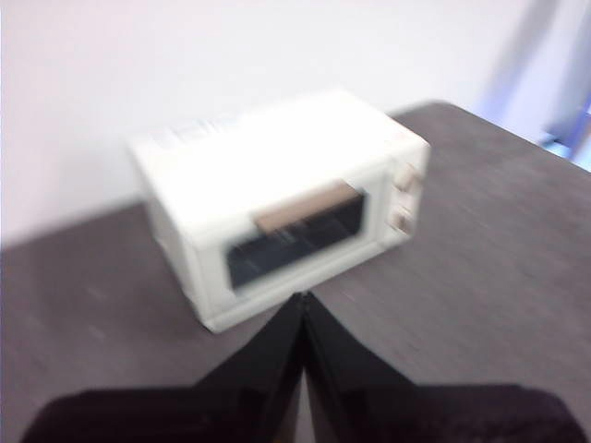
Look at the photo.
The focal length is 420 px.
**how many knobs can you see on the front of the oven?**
two knobs

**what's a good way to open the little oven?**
pull gently on its handle

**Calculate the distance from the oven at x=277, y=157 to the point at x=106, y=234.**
39.4 cm

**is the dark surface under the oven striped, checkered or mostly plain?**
mostly plain

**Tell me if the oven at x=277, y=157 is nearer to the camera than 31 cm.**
no

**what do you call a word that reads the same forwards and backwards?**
it's called a palindrome.

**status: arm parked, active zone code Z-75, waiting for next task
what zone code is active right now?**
the active zone code is Z-75.

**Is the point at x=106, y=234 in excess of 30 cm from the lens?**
yes

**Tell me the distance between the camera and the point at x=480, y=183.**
86.1 cm

